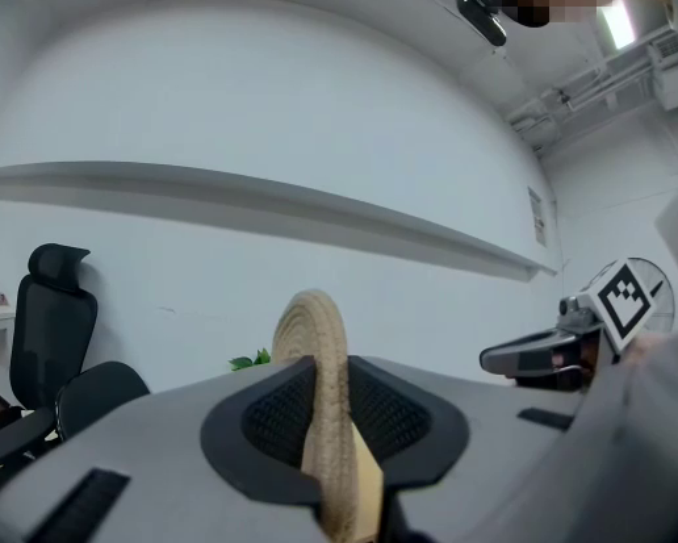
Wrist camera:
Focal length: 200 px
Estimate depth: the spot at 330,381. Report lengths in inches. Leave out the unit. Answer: 4.1
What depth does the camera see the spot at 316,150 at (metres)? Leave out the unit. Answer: 0.688
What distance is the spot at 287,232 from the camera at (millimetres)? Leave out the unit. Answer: 788
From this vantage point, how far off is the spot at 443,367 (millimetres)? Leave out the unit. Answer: 1083
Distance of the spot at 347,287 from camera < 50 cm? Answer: no
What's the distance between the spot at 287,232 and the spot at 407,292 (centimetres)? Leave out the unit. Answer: 66.4
